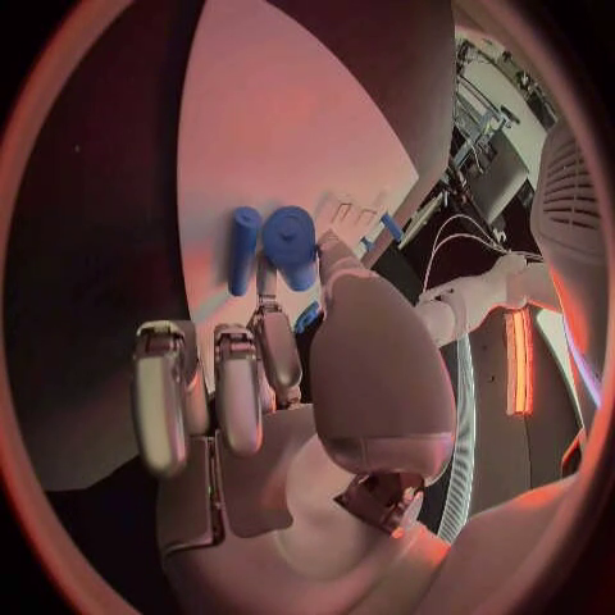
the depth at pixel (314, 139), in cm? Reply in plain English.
In camera coordinates, pixel (314, 139) has a depth of 8.0 centimetres.

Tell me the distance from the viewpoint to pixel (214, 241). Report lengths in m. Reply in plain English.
From the lens, pixel (214, 241) is about 0.085 metres away.

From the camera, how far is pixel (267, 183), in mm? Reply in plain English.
From the viewpoint of this photo, pixel (267, 183) is 83 millimetres away.

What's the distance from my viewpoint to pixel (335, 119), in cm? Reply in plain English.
Looking through the camera, pixel (335, 119) is about 7.6 centimetres away.

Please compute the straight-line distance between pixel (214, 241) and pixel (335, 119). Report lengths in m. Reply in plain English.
In the real scene, pixel (214, 241) and pixel (335, 119) are separated by 0.089 metres, point to point.

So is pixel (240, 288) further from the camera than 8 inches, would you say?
No

